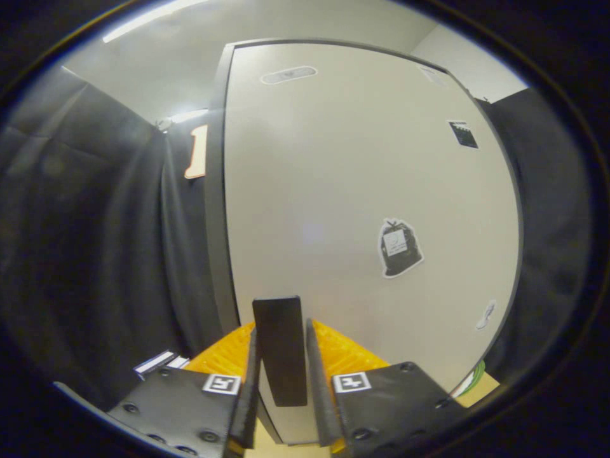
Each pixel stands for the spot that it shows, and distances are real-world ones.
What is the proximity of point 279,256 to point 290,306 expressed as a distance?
1.48 inches

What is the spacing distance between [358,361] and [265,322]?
2.28 inches

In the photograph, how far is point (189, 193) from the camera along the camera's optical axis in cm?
81.4

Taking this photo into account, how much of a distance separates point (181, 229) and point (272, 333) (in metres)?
0.880

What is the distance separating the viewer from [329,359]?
7.3cm

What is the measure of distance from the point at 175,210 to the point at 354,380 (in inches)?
39.01

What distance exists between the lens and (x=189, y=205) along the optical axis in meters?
0.811

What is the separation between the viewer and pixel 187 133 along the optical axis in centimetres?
85.2

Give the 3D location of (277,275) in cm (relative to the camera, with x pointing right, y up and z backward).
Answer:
(-1.7, -3.4, -12.9)

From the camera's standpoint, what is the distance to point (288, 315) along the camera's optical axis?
107mm

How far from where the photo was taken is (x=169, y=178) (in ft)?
2.782

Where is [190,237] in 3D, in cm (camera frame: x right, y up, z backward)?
(-49.2, -3.9, -80.1)

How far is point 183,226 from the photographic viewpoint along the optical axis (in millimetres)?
804

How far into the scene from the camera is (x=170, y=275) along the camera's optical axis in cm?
81.9

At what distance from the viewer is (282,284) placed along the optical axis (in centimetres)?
12.9

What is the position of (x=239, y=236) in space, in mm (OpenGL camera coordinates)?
(-43, -5, -131)
